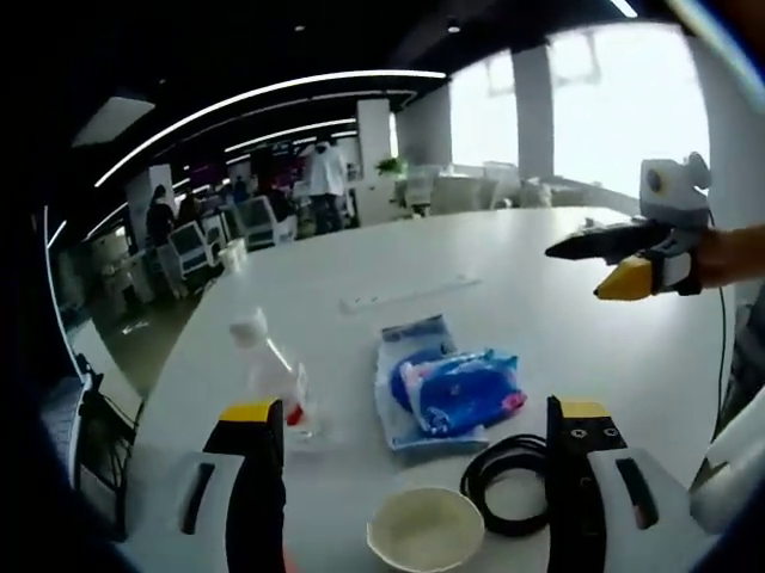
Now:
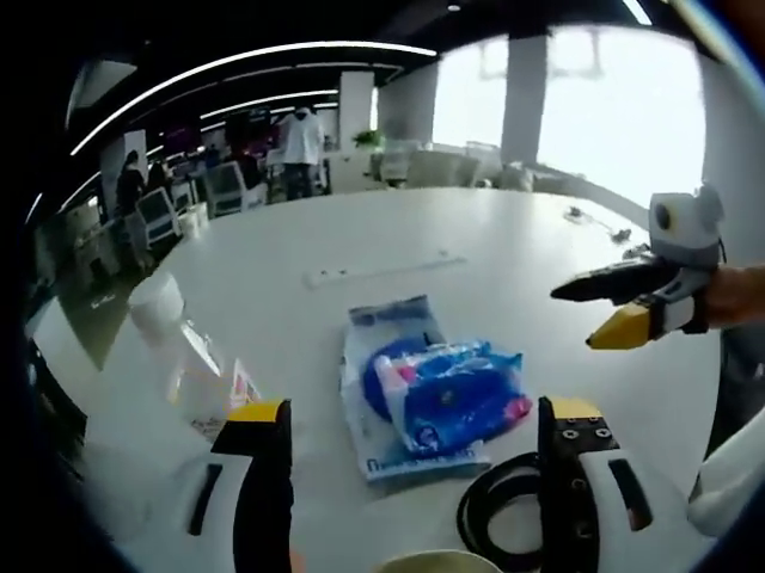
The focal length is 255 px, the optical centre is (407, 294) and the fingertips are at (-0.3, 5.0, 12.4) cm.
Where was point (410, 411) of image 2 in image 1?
[425, 401]
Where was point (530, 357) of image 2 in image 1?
[532, 361]
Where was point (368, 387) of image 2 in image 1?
[395, 386]
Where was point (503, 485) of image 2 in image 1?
[501, 461]
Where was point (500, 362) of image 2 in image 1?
[499, 363]
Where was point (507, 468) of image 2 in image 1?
[505, 448]
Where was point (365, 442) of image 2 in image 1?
[391, 426]
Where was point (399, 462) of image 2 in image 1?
[416, 439]
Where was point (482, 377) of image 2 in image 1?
[484, 376]
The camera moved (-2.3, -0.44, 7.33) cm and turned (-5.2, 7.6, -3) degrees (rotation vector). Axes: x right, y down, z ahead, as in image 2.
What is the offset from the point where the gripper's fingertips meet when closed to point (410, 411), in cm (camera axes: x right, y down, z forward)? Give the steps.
In image 1: (425, 401)
Lens distortion: small
Without the rotation = (425, 401) rotated by (5.2, -7.6, 3) degrees = (386, 375)
Shift in y = 375 - 411 = -36 px
Pixels from centre = 375 - 294 = 81 px
Depth = (focal length · move down - pixels from centre · move ahead) / shift = (255 · (-0.44) - 81 · 7.33) / (-36) = (-112.2 - 593.73) / (-36) = -705.93 / (-36) = 19.6 cm
Right of the camera ≈ 0.3 cm
Down from the camera ≈ 9.8 cm
Offset = (right, down, depth) - fingertips = (0.3, 9.8, 19.6) - (-0.3, 5.0, 12.4) = (0.6, 4.8, 7.2) cm
Is that point where the fingertips would close? no
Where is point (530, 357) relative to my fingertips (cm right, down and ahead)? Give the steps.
In image 1: (532, 361)
Lens distortion: significant, but it mostly cancels in the depth
Without the rotation = (532, 361) rotated by (5.2, -7.6, 3) degrees = (488, 339)
Shift in x = 488 - 530 = -42 px
Pixels from centre = 488 - 407 = 81 px
Depth = (focal length · move right - pixels from centre · move ahead) / shift = (255 · (-2.3) - 81 · 7.33) / (-42) = (-586.5 - 593.73) / (-42) = -1180.23 / (-42) = 28.1 cm
Right of the camera ≈ 15.1 cm
Down from the camera ≈ 7.8 cm
Offset = (right, down, depth) - fingertips = (15.1, 7.8, 28.1) - (-0.3, 5.0, 12.4) = (15.4, 2.8, 15.7) cm
Is that point where the fingertips would close? no
